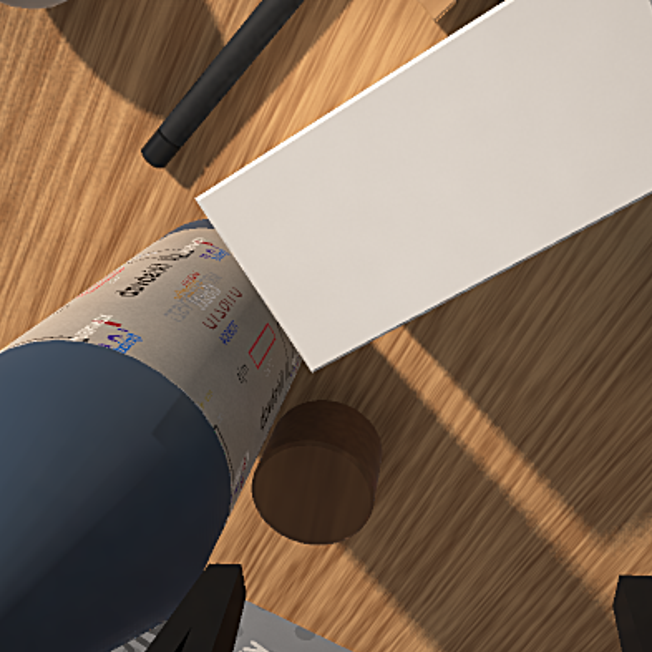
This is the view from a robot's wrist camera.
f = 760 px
left or right to line up w/ the cylinder at (x=319, y=473)? Answer: left
Align with the pen at (x=218, y=80): left or right? Answer: left
How far is the bottle at (x=60, y=501) from the end effector fingertips (mm)? Answer: 71 millimetres
